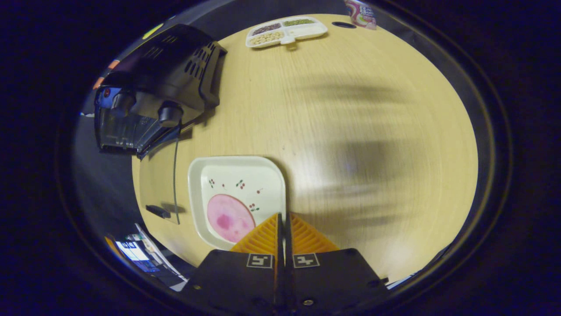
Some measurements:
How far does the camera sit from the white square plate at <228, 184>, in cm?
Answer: Looks like 16.2 cm.
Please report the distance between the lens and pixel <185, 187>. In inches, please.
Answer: Its depth is about 7.9 in.
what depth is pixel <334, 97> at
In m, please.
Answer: Close to 0.125 m.
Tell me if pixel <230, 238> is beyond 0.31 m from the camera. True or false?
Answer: false
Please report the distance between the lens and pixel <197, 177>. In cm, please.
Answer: 17.5 cm from the camera.
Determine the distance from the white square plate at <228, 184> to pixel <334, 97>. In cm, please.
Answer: I get 16.8 cm.
